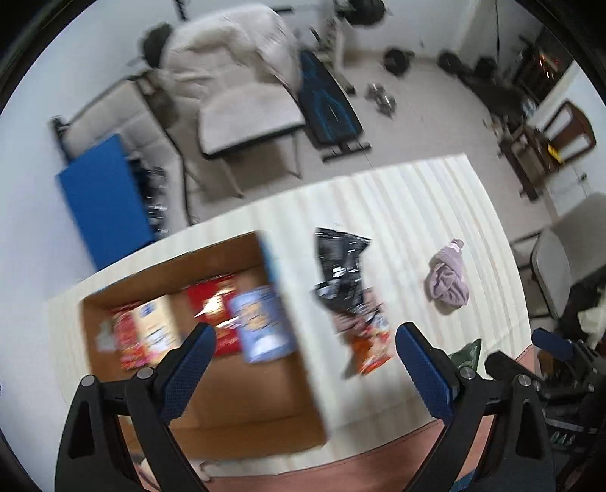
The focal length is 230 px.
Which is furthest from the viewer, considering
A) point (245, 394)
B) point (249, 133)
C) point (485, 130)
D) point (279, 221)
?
point (485, 130)

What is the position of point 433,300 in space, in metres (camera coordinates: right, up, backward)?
(0.205, -0.067, -0.325)

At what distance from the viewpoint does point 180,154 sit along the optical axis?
74.3 centimetres

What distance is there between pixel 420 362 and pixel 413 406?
1.023ft

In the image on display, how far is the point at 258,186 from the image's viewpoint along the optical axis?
3.781 ft

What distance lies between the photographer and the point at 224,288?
1.025 ft

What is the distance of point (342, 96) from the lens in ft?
3.70

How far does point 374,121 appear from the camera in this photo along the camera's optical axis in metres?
1.27

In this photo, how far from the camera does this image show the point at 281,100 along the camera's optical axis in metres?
0.79

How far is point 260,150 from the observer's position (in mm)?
1201

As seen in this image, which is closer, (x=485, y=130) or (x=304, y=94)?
(x=304, y=94)

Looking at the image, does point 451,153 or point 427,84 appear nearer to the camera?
point 451,153

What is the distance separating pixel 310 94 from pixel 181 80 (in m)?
0.75

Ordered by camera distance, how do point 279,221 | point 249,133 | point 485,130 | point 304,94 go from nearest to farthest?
point 279,221 → point 249,133 → point 304,94 → point 485,130

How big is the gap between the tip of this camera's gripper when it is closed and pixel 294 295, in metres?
0.20

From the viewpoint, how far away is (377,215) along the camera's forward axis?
0.36 metres

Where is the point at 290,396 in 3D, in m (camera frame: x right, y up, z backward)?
(-0.020, -0.195, -0.286)

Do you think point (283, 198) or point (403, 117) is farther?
point (403, 117)

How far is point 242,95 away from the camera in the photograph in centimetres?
80.5

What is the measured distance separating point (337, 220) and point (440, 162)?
262 millimetres

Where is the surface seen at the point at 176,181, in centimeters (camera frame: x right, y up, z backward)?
(-45.8, 27.5, -71.0)

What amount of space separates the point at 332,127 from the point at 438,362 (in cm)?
130.0

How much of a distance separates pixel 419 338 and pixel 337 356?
0.25m

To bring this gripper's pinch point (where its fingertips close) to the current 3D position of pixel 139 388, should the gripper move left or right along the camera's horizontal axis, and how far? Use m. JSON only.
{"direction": "left", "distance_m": 0.056}

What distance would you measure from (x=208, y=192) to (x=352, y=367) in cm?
113.7

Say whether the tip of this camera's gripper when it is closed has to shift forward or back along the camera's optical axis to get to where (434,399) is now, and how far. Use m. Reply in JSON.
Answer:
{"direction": "back", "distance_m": 0.067}

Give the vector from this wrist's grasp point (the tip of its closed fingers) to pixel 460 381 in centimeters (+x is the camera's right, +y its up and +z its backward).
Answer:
(5.5, -0.9, 7.1)
